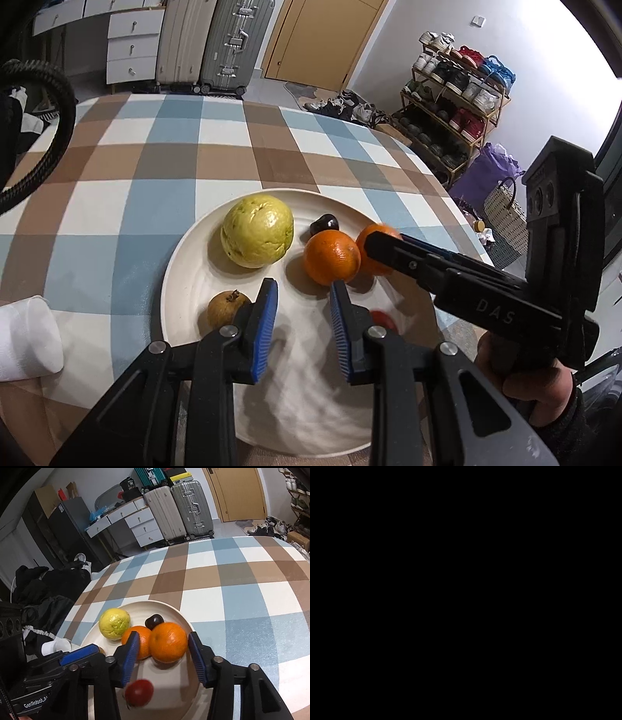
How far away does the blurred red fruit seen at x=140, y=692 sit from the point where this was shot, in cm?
10.8 centimeters.
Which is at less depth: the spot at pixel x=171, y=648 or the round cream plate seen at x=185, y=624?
The spot at pixel x=171, y=648.
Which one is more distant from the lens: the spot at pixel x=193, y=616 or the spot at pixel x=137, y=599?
The spot at pixel x=137, y=599.
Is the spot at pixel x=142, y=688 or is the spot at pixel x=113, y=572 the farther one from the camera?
The spot at pixel x=113, y=572.
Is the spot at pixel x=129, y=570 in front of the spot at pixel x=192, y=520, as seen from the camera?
Yes.
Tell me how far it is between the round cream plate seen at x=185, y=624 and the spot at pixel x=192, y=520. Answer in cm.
182.9 centimeters.
